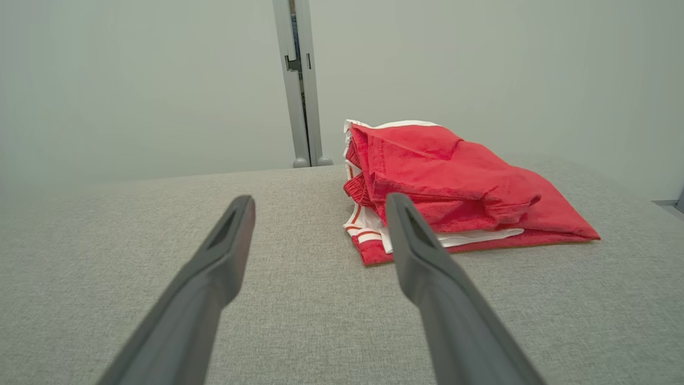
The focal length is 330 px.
**Question:** If you measured straight from the spot at pixel [168, 211] to the spot at pixel [169, 323] with a ruler, what would you get in mm? Roughly is fine. Answer in JSON.
**Answer:** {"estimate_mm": 397}

**Question:** If you measured straight from the spot at pixel [681, 22] to the spot at pixel [480, 10] with a ruler, what would you get in mm? Roughly is fine. Answer in JSON.
**Answer:** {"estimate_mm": 439}

**Question:** If you measured straight from the spot at pixel [283, 368] to the spot at pixel [15, 62] with a ruler, what would you get in mm? Roughly is fine. Answer in JSON.
**Answer:** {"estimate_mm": 1036}

**Question:** Estimate depth: the spot at pixel [681, 22]. In mm, please. Roughly is fine. Answer in JSON.
**Answer:** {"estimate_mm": 744}

**Question:** Camera distance of the spot at pixel [168, 211] in mm? Roughly is fine. Answer in JSON.
**Answer:** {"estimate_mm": 414}

**Question:** the depth at the spot at pixel [15, 62] in mm? Roughly is fine. Answer in JSON.
**Answer:** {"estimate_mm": 739}

**Question:** Which is further into the scene, the spot at pixel [169, 323] or the spot at pixel [480, 10]? Answer in JSON.
**Answer:** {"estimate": "spot at pixel [480, 10]"}

**Question:** depth from camera for the spot at pixel [283, 368]
In mm, please. Roughly is fine. Answer in JSON.
**Answer:** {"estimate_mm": 236}

